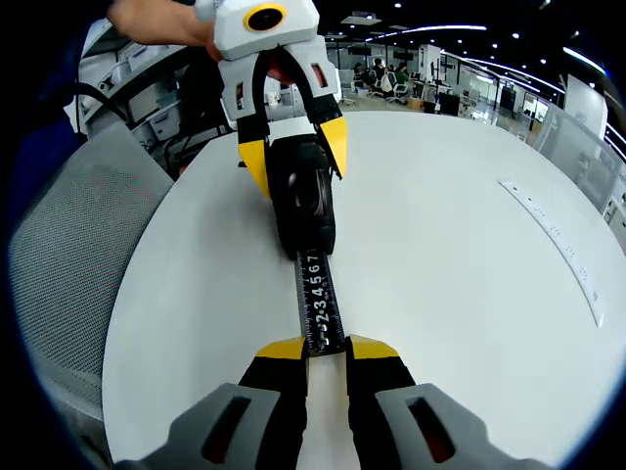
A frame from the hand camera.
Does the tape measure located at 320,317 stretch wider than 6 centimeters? nope
